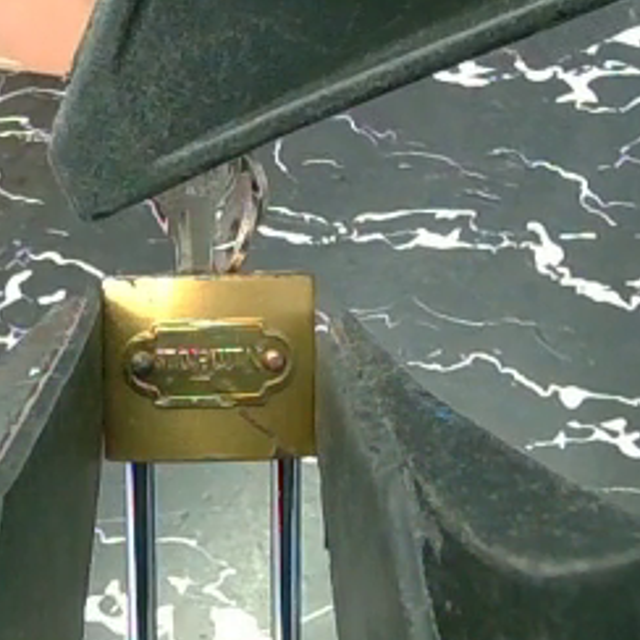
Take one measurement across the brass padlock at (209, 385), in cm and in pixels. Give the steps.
True span: about 2.5 cm
Opposite edges: (207, 277), (211, 461)
Span in pixels = sqrt((211 - 207)^2 + (461 - 277)^2) = 184 px
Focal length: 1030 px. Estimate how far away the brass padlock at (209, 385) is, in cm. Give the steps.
Distance from the camera = focal length * true span / span in pixels = 1030 * 2.5 / 184 = 14.0 cm
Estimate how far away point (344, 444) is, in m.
0.113
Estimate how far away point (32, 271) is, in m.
0.423
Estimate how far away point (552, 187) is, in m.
0.368
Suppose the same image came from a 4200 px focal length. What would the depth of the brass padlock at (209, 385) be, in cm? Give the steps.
Distance from the camera = focal length * true span / span in pixels = 4200 * 2.5 / 184 = 57.1 cm
